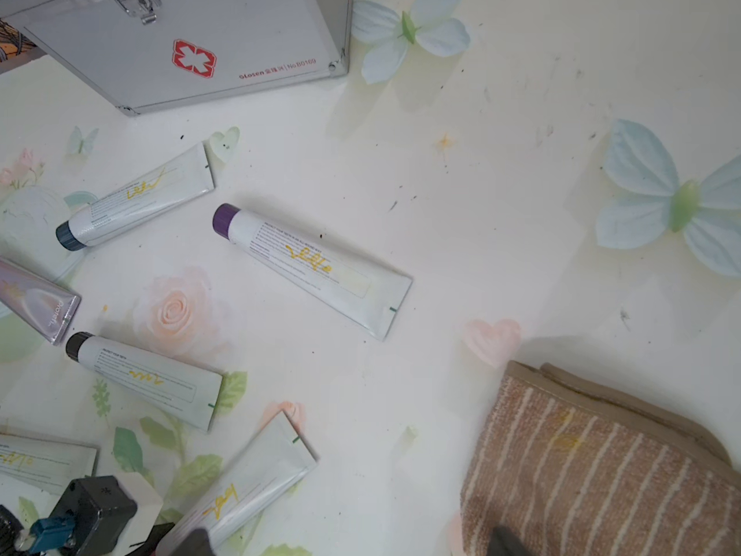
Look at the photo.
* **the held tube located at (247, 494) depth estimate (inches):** 12.6
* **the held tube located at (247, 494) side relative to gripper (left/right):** left
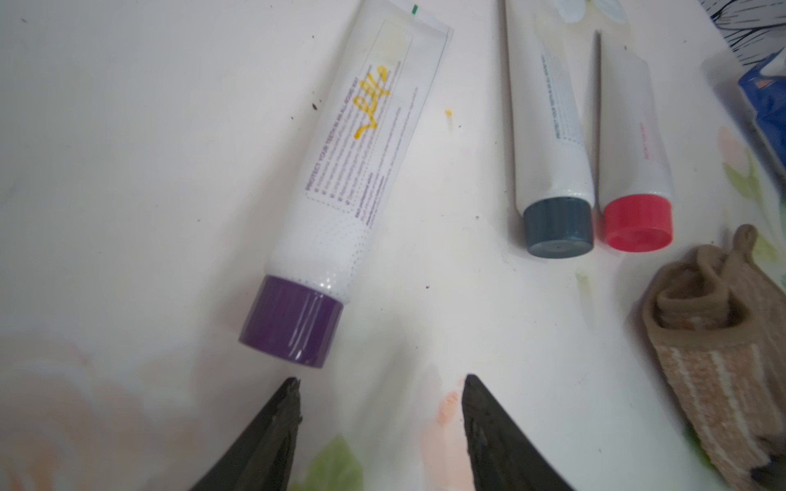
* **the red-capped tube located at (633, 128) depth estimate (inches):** 6.4
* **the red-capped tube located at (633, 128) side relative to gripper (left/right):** right
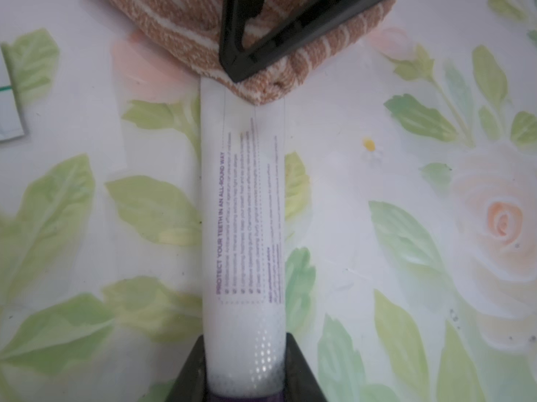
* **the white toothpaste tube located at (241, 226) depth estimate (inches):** 4.0
